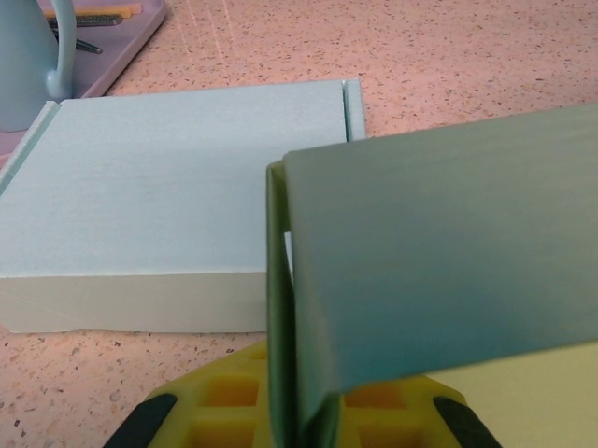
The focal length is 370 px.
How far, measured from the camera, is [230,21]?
1.018 ft

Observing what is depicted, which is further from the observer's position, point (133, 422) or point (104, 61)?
point (104, 61)

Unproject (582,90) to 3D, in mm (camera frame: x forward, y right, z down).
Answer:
(215, 170, -80)

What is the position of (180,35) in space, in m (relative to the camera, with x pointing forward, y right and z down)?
(0.303, -0.099, -0.158)

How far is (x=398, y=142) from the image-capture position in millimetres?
96

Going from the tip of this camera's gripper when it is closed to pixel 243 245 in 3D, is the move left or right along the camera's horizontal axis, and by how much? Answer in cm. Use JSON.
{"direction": "left", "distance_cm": 1.9}

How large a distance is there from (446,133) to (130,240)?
0.346 ft

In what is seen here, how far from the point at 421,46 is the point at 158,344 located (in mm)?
255

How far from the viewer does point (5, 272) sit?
12.1cm

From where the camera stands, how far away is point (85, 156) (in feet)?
0.502

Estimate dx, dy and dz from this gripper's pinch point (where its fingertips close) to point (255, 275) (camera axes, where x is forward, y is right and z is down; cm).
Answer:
(2.2, -1.5, -1.8)

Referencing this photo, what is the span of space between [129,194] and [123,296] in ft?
0.125

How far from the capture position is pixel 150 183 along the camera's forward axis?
0.459 ft

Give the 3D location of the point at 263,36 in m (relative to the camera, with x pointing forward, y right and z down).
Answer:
(0.289, -0.029, -0.149)

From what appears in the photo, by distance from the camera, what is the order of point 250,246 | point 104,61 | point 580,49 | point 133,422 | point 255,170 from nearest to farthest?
point 133,422
point 250,246
point 255,170
point 580,49
point 104,61

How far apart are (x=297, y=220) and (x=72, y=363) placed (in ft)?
0.405

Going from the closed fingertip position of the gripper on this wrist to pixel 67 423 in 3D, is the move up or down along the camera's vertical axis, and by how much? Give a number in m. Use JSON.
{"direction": "down", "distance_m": 0.038}

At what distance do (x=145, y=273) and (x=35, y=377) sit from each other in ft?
0.245

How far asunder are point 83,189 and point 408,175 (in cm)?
12.4

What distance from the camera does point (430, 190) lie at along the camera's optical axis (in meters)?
0.081

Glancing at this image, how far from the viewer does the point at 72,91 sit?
0.795ft

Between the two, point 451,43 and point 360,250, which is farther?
point 451,43

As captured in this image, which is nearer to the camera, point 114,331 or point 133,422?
point 133,422

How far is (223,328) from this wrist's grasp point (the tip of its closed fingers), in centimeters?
5.8

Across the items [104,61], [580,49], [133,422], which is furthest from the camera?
[104,61]

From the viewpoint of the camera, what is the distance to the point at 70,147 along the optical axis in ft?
0.517

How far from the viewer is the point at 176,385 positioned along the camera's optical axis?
0.066m
